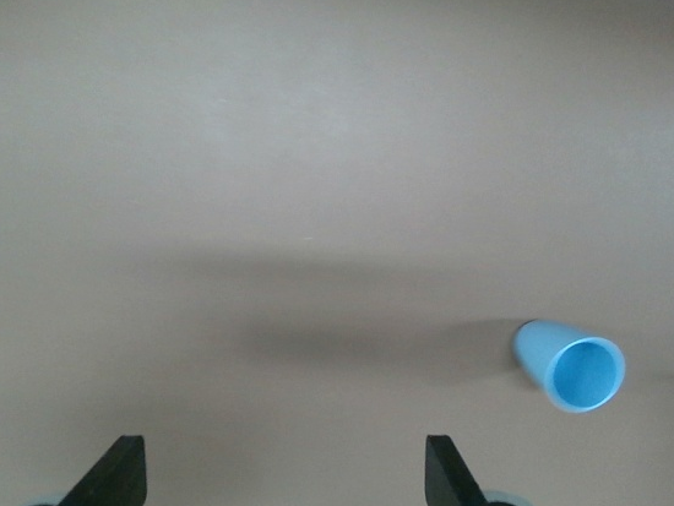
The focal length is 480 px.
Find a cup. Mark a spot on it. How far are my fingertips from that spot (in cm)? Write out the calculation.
Where the fingertips would meet: pixel (286, 445), depth ≈ 16.4 cm
Cup: pixel (577, 365), depth ≈ 53.9 cm
Ahead = object depth − fingertip depth = 53.9 − 16.4 = 37.5 cm
Right of the fingertips ≈ 30.9 cm
Down from the fingertips ≈ 5.1 cm
Distance = √(ahead² + right² + down²) = √(37.5² + 30.9² + 5.1²) = 48.9 cm
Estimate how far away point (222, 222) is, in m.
0.54
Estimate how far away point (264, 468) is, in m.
0.60
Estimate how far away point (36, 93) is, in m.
0.50
